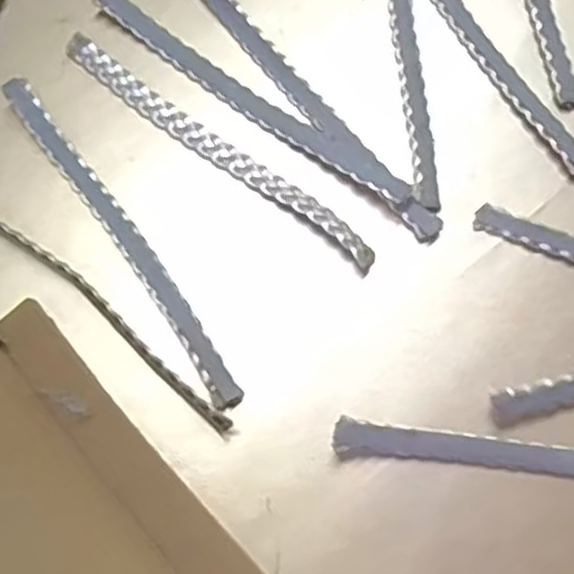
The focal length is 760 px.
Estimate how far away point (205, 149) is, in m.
0.364
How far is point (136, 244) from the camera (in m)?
0.347
